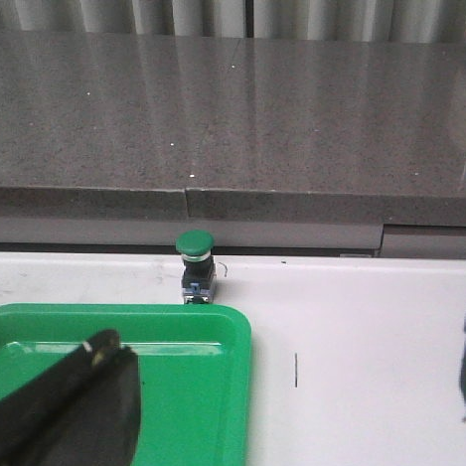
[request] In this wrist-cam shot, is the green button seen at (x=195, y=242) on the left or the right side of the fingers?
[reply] left
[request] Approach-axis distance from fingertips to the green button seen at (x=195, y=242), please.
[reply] 35.0 cm
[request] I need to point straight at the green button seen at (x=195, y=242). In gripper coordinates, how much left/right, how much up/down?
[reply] left by 9.6 cm, then down by 11.4 cm
